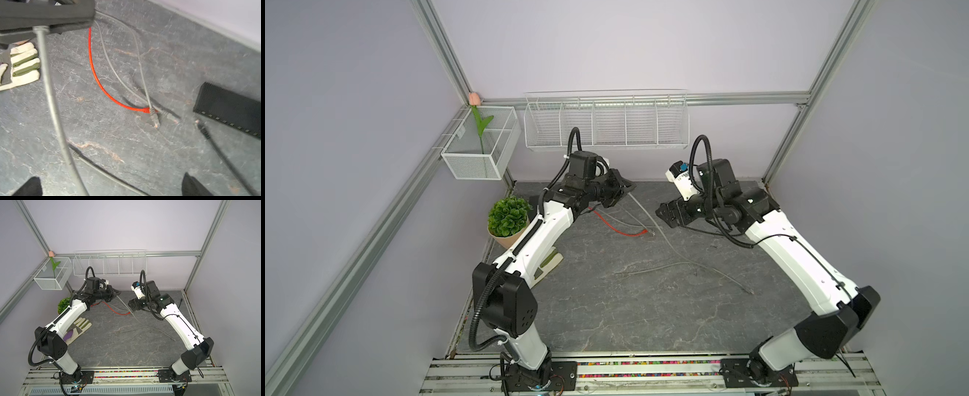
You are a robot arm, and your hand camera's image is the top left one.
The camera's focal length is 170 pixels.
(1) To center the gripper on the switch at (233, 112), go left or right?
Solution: right
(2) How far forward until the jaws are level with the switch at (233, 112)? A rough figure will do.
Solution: about 23 centimeters
